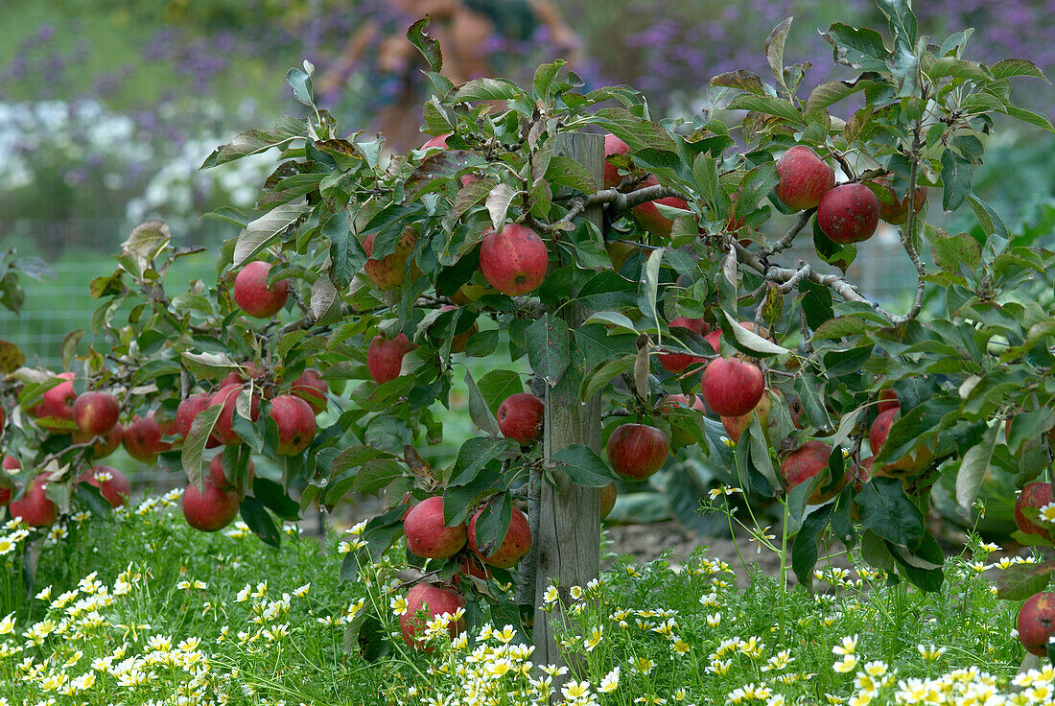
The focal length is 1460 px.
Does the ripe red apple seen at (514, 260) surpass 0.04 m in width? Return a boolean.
True
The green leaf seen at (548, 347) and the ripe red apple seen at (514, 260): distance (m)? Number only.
0.10
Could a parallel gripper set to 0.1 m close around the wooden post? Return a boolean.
True
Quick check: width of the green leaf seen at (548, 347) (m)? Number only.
0.04
